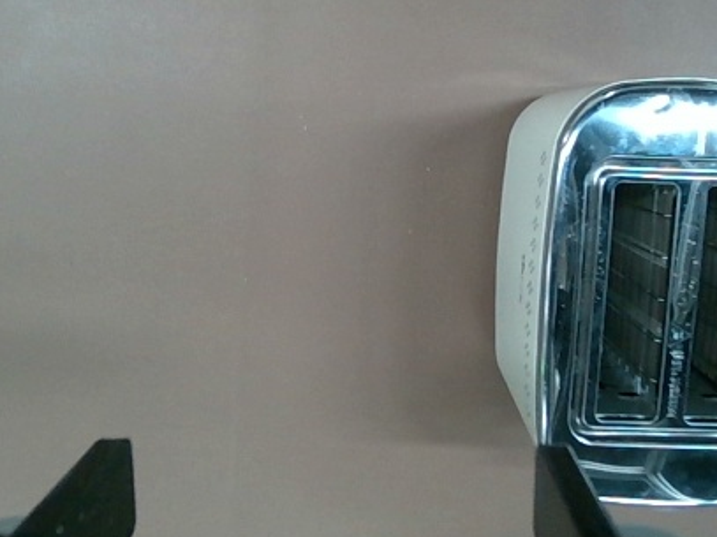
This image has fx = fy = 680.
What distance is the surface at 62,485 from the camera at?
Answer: Maybe 13.4 centimetres.
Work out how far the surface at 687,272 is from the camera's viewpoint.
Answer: 38.4 centimetres, roughly.
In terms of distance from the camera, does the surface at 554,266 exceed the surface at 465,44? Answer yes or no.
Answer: No.
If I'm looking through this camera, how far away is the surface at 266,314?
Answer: 57.1 centimetres.
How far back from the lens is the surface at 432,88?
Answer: Close to 53.0 centimetres.
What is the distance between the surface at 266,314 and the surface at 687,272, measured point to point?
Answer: Estimated: 32.6 centimetres.
